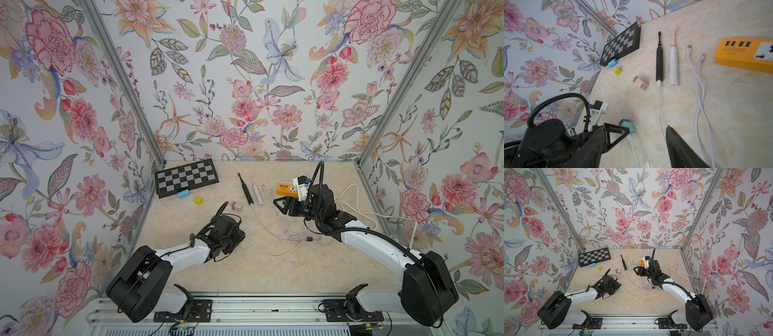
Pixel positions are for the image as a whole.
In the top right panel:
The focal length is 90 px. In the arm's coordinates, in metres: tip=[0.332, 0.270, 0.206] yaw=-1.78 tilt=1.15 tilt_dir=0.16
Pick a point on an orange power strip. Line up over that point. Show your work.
Orange power strip: pixel (742, 56)
Spot straight below the gripper: (687, 140)
Error right in the picture ≈ 0.149 m
Error up in the picture ≈ 0.133 m
Picture right, in the arm's axes = (cos(yaw), sin(yaw)) = (cos(-1.78), sin(-1.78)) = (-0.208, -0.978)
Picture up, in the arm's axes = (-sin(yaw), cos(yaw)) = (0.978, -0.208)
Move = error right × picture right + error up × picture up = 0.149 × (-0.208, -0.978) + 0.133 × (0.978, -0.208) = (0.099, -0.173) m
New position = tip + move = (0.332, 0.270) + (0.099, -0.173) = (0.431, 0.097) m
Length of the move = √(0.099² + (-0.173)²) = 0.199 m
Lined up to begin with (within 0.02 m)? 0.199 ≥ 0.02, so no
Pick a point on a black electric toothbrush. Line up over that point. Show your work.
Black electric toothbrush: pixel (659, 62)
Spot straight below the gripper: (687, 140)
Error right in the picture ≈ -0.027 m
Error up in the picture ≈ 0.221 m
Picture right, in the arm's axes = (cos(yaw), sin(yaw)) = (cos(-1.78), sin(-1.78)) = (-0.208, -0.978)
Picture up, in the arm's axes = (-sin(yaw), cos(yaw)) = (0.978, -0.208)
Move = error right × picture right + error up × picture up = -0.027 × (-0.208, -0.978) + 0.221 × (0.978, -0.208) = (0.222, -0.020) m
New position = tip + move = (0.332, 0.270) + (0.222, -0.020) = (0.554, 0.250) m
Length of the move = √(0.222² + (-0.020)²) = 0.223 m
Lined up to begin with (within 0.02 m)? 0.223 ≥ 0.02, so no
